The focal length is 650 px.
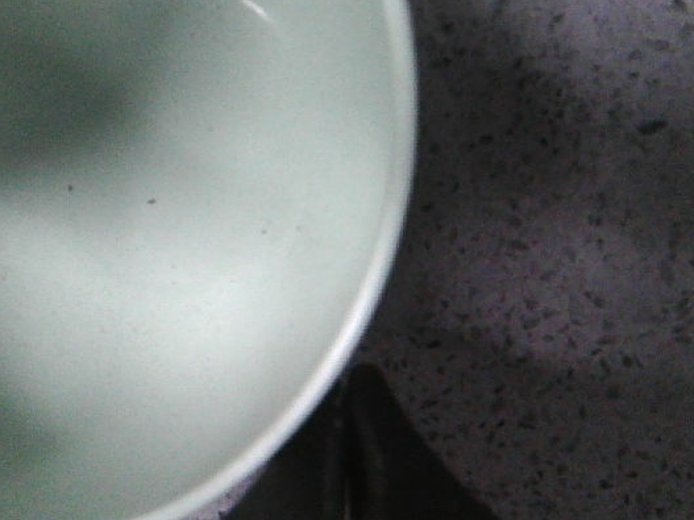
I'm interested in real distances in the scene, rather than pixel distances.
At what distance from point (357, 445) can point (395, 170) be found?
0.125ft

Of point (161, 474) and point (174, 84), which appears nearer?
point (161, 474)

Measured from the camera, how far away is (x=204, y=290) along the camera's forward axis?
0.14 m

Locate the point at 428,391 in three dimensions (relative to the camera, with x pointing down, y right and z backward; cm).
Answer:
(2.8, 1.8, -14.0)

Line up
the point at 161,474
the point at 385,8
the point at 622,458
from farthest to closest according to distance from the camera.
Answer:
1. the point at 622,458
2. the point at 161,474
3. the point at 385,8

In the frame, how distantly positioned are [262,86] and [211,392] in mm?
66

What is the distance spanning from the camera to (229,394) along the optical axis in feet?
0.40

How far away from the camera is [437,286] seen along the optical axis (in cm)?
14.0

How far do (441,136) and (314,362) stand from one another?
6.7 centimetres

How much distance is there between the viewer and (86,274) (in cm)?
14.8

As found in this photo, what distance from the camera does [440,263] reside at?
14.0 cm

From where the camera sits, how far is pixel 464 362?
13.9cm

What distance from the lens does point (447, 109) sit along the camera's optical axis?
0.14 metres

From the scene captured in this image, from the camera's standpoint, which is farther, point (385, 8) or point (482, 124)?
point (482, 124)

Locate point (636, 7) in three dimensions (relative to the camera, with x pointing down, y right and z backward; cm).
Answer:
(-5.1, 5.9, -13.2)

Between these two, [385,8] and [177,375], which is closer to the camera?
[385,8]

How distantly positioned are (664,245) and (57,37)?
5.40 inches

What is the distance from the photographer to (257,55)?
14.0 centimetres

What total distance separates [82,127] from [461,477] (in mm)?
115

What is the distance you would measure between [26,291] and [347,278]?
0.08m

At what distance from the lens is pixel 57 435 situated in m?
0.13

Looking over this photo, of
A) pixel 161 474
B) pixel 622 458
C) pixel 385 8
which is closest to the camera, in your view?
pixel 385 8

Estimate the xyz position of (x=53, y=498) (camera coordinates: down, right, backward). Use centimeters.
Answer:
(4.0, -5.0, -11.2)
